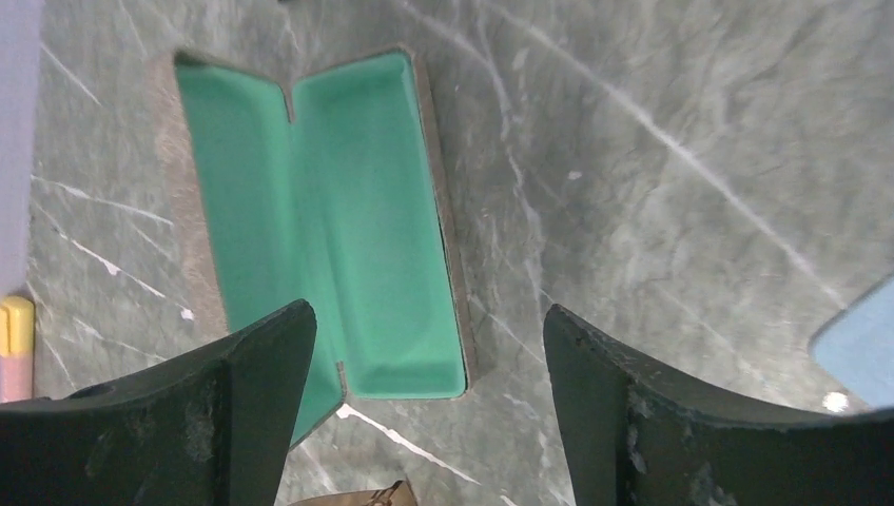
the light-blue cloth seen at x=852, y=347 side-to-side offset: 15.7 cm to the right
